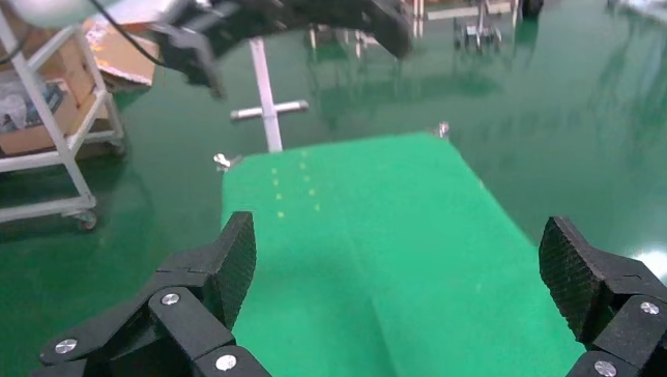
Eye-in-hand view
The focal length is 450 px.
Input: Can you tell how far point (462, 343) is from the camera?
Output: about 29.6 in
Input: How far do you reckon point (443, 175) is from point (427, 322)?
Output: about 18.7 in
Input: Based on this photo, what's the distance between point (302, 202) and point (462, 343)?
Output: about 21.7 in
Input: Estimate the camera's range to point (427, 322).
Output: about 31.5 in
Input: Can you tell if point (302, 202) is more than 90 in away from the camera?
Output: no
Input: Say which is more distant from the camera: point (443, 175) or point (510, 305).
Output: point (443, 175)
